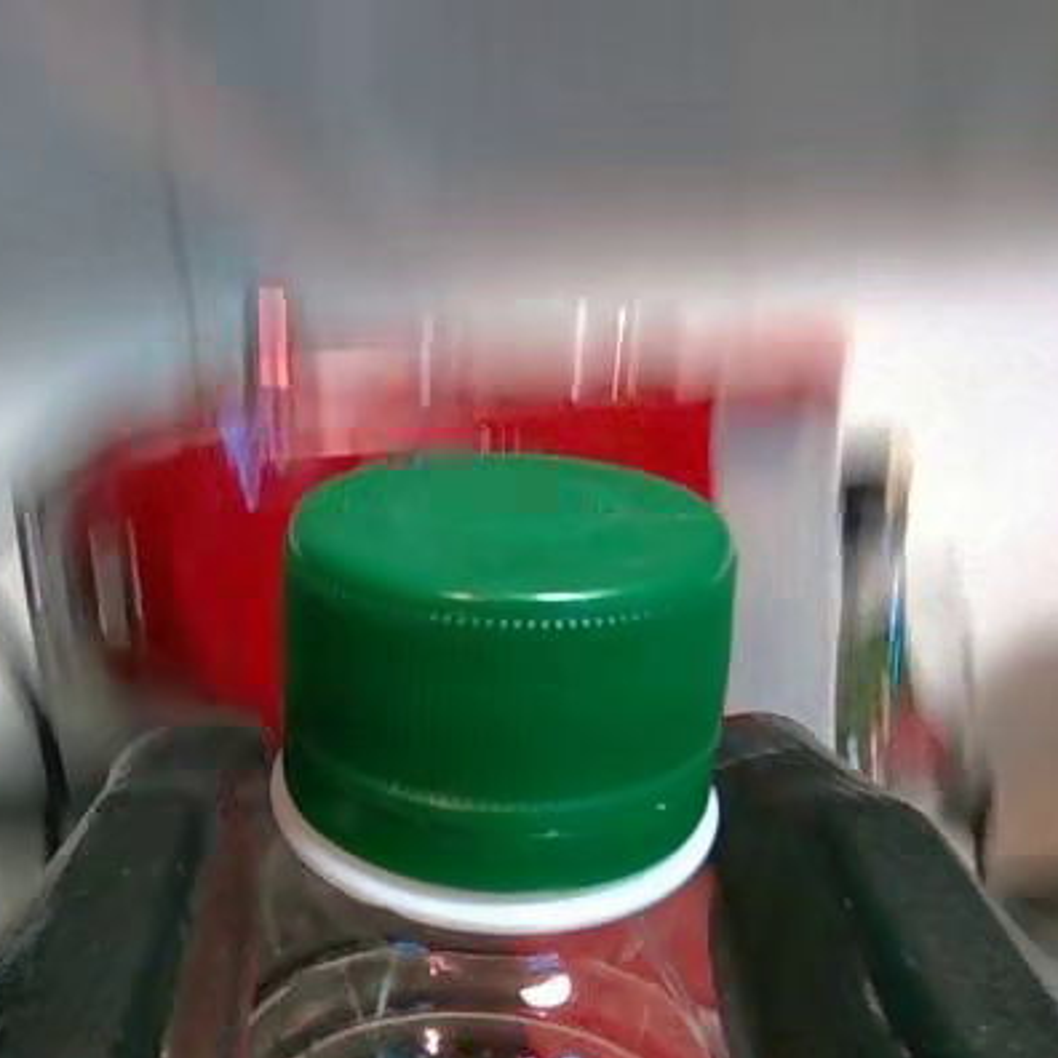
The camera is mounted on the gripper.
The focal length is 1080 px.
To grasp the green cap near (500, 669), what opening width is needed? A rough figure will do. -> 29 mm, roughly.
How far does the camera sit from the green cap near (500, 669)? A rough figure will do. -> The camera is 62 mm from the green cap near (500, 669).
